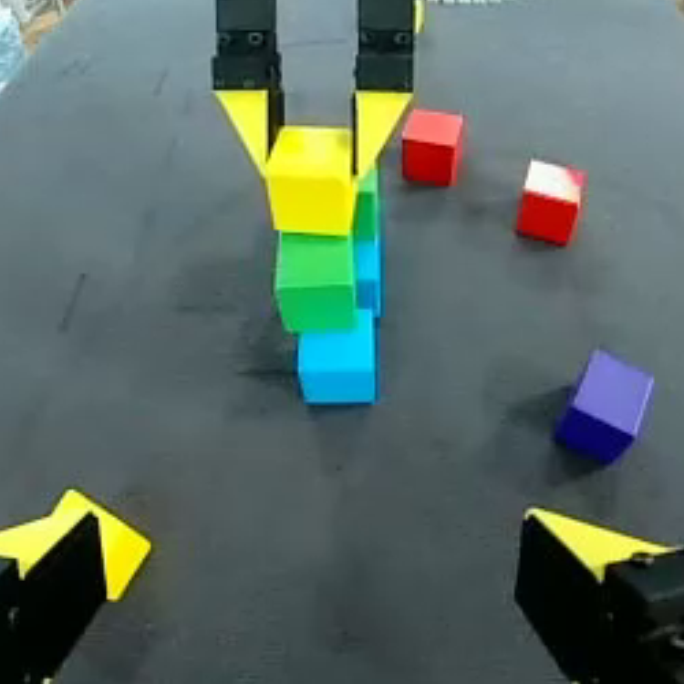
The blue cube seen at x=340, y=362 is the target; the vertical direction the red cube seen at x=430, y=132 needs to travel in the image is down.
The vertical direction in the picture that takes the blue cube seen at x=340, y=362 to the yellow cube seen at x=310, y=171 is up.
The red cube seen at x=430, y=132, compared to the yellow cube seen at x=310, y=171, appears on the right side in the image.
